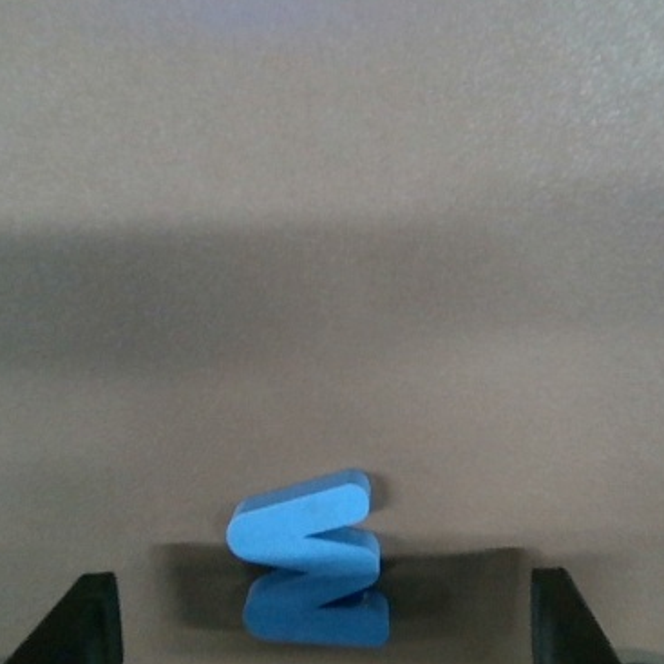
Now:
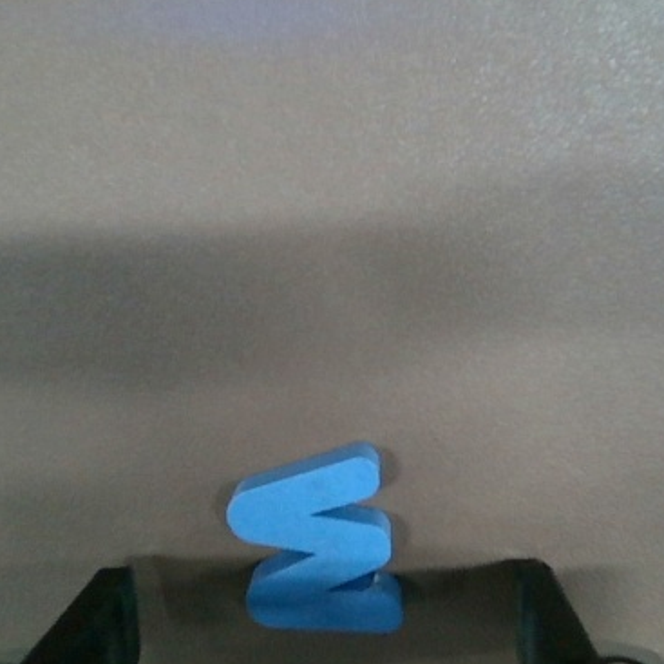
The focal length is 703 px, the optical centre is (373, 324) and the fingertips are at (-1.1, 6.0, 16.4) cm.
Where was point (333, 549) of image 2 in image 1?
[325, 569]
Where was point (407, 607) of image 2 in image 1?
[395, 622]
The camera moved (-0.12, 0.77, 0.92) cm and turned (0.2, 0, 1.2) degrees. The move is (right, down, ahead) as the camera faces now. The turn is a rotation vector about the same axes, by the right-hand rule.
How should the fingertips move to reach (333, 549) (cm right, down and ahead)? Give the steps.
In image 1: (325, 569)
Lens distortion: small
Corrected for the turn = (325, 569) rotated by (-0.2, 0, -1.2) degrees = (330, 573)
Shift in y = 573 - 549 = 24 px
Pixels from centre = 573 - 324 = 249 px
Depth = (focal length × move down - pixels from centre × move ahead) / shift = (703 × 0.77 - 249 × 0.92) / 24 = (541.31 - 229.08) / 24 = 312.23 / 24 = 13.0 cm
Right of the camera = (x - centre x) × depth / focal length = (333 - 373) × 13.0 / 703 = -0.7 cm
Down from the camera = (y - centre y) × depth / focal length = (549 - 324) × 13.0 / 703 = 4.2 cm
From the fingertips = (right, down, depth) - fingertips = (-0.7, 4.2, 13.0) - (-1.1, 6.0, 16.4) = (0.4, -1.8, -3.4) cm
If I closed now, would that point be between the fingertips? no
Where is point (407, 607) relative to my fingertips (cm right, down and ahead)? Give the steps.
In image 1: (395, 622)
Lens distortion: small
Corrected for the turn = (395, 622) rotated by (-0.2, 0, -1.2) degrees = (401, 624)
Shift in y = 624 - 607 = 17 px
Pixels from centre = 624 - 324 = 300 px
Depth = (focal length × move down - pixels from centre × move ahead) / shift = (703 × 0.77 - 300 × 0.92) / 17 = (541.31 - 276) / 17 = 265.31 / 17 = 15.6 cm
Right of the camera = (x - centre x) × depth / focal length = (407 - 373) × 15.6 / 703 = 0.8 cm
Down from the camera = (y - centre y) × depth / focal length = (607 - 324) × 15.6 / 703 = 6.3 cm
From the fingertips = (right, down, depth) - fingertips = (0.8, 6.3, 15.6) - (-1.1, 6.0, 16.4) = (1.9, 0.3, -0.8) cm
If I closed now, would that point be between the fingertips? yes
